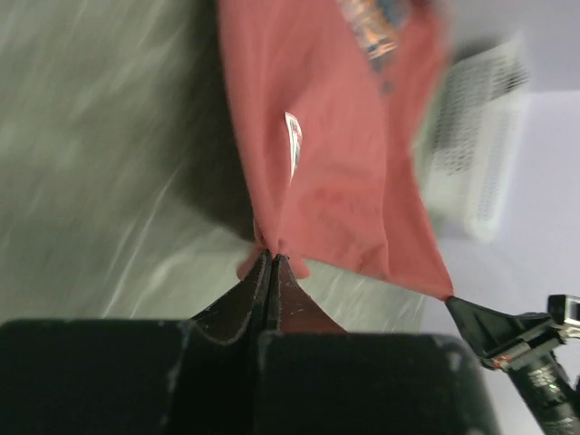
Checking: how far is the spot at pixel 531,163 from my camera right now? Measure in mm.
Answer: 766 millimeters.
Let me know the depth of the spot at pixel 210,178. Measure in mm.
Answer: 308 millimeters.
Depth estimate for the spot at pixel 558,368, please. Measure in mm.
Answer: 421 millimeters.
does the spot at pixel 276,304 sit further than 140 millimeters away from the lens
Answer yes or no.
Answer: No.
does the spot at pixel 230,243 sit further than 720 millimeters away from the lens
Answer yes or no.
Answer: No.
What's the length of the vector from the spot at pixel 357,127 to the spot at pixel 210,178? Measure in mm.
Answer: 191 millimeters.
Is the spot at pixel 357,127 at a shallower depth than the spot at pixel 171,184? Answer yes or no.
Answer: No.
